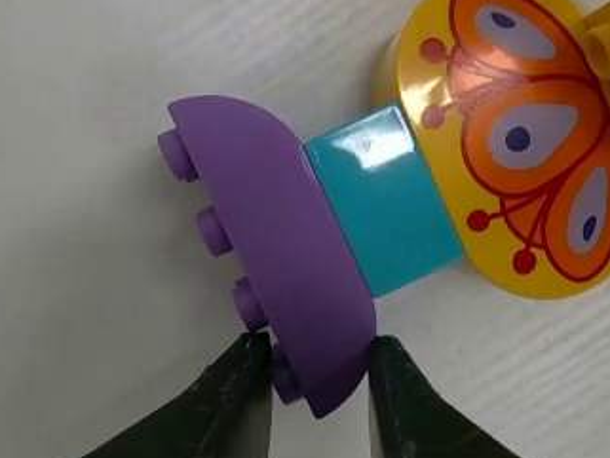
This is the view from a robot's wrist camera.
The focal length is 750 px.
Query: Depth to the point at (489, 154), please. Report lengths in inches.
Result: It's 5.4 in away.
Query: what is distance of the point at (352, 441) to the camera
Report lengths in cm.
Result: That's 17.7 cm.
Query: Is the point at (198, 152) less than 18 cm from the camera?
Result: Yes.
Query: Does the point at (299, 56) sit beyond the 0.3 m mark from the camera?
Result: No.
